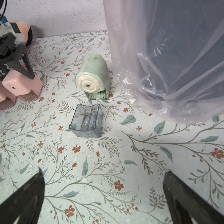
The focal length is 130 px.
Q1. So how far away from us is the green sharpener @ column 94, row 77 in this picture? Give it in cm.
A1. approx. 24.0cm

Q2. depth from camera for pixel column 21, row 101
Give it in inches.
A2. approx. 14.7in

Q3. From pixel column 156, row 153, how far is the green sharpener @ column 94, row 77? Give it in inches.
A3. approx. 6.8in

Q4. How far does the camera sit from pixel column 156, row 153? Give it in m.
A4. approx. 0.227m

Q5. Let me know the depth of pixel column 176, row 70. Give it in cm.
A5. approx. 15.7cm

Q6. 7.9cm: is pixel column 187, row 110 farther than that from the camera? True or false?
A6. true

